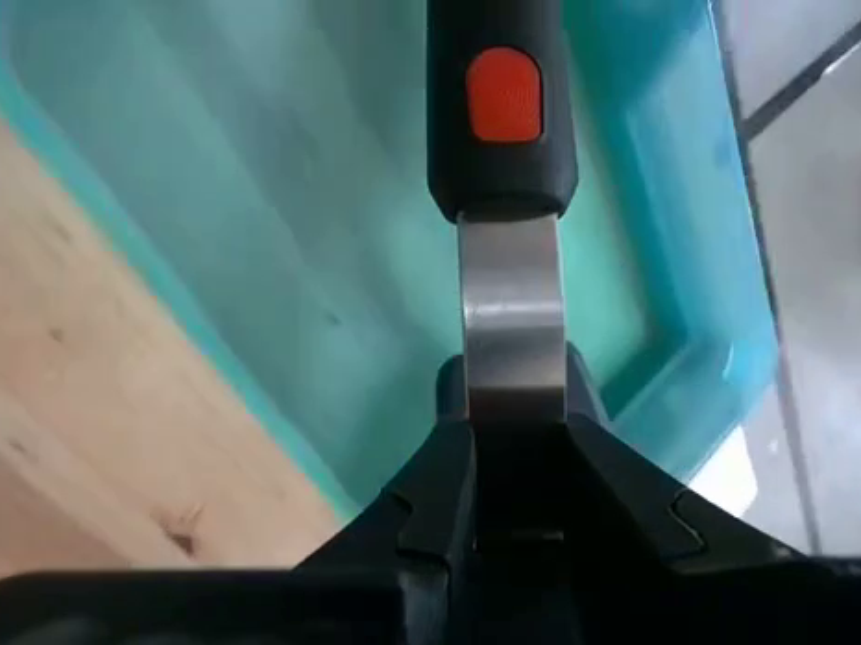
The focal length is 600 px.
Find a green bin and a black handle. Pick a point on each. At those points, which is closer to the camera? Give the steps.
Green bin: pixel (326, 222), depth ≈ 20.4 cm
Black handle: pixel (503, 111), depth ≈ 10.0 cm
Comparison: 10.0 < 20.4
Closer: black handle
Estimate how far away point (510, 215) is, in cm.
10.1
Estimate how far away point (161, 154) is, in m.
0.171
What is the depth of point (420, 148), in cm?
21.9
